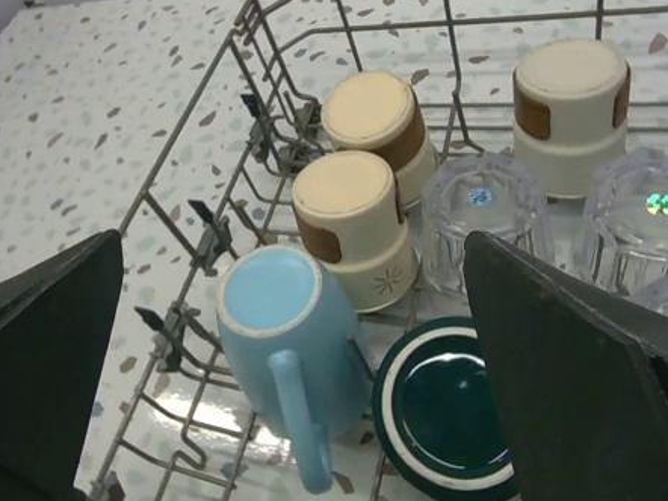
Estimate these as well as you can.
Query: Out of the handle at (310,445) and the dish rack, which is closer in?
Result: The handle.
Query: The light blue mug width in millimetres?
Result: Approx. 71mm.
Query: Along its longest axis, how long is the light blue mug in millimetres?
Result: Approx. 118mm.
Query: From this vantage point, how far off is the light blue mug in millimetres?
Result: Approx. 295mm.
